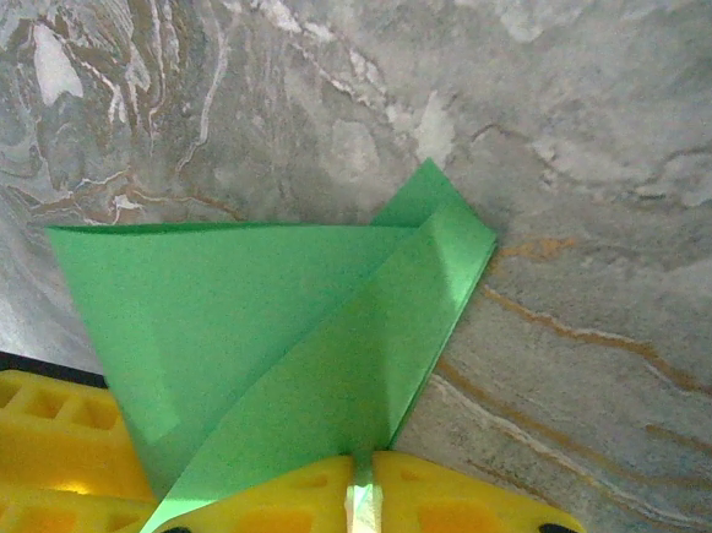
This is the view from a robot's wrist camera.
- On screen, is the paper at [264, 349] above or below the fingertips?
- above
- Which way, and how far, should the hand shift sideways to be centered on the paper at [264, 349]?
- left by 0.7 inches
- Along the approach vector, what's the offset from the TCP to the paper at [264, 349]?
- 0.3 inches
